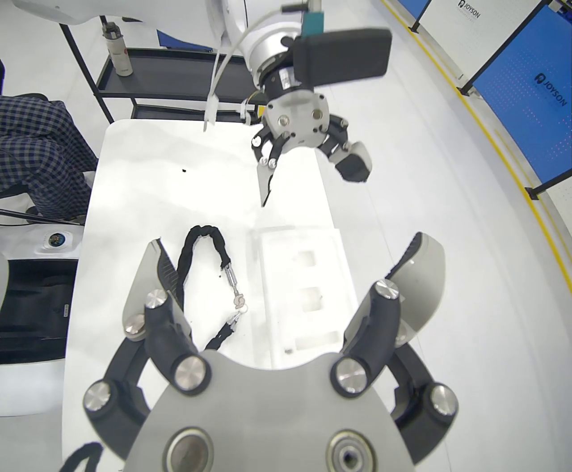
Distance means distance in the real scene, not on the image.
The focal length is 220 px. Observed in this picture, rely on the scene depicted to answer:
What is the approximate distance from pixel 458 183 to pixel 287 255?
6.369 feet

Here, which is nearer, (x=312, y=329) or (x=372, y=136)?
(x=312, y=329)

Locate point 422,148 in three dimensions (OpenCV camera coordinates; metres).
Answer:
(1.217, -0.671, 1.745)

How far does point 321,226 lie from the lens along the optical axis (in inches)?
22.29

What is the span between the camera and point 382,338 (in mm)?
67

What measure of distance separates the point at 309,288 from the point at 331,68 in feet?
1.337

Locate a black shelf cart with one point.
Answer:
(178,75)

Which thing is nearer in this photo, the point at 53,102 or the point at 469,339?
the point at 53,102

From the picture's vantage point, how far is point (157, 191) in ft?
1.687

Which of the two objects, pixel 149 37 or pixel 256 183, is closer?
pixel 256 183

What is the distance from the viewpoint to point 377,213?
4.599 feet

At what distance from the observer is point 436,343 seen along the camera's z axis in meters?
1.140

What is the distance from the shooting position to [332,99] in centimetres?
173.5

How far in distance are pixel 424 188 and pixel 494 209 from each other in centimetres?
71.0

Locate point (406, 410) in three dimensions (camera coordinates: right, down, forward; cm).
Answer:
(4.3, 6.1, 6.6)

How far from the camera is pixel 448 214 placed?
1.528m

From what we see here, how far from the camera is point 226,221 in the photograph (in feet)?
1.714

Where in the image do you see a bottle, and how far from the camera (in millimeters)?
(119, 58), 832 millimeters

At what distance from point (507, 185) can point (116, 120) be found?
10.559 feet
